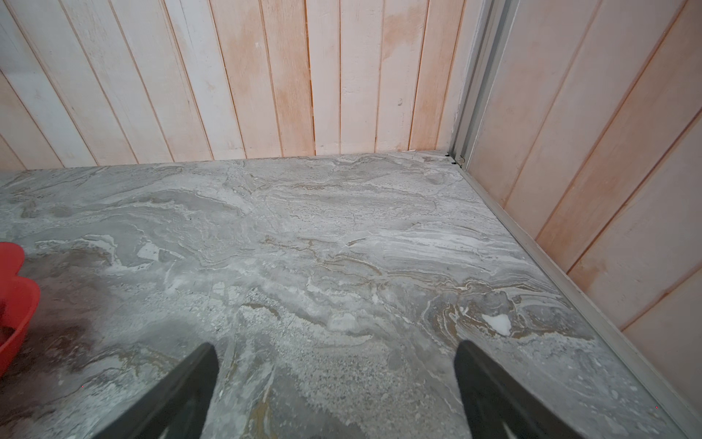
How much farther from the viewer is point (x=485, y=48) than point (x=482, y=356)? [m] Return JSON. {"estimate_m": 0.299}
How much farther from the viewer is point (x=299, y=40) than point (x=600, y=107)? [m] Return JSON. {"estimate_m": 0.134}
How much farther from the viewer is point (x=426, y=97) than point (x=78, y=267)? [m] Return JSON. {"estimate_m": 0.173}
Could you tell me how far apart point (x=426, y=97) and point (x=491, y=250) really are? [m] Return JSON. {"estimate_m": 0.291}
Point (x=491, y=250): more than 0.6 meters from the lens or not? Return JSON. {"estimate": false}
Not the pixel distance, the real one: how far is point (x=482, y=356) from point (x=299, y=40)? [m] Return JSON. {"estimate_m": 0.442}
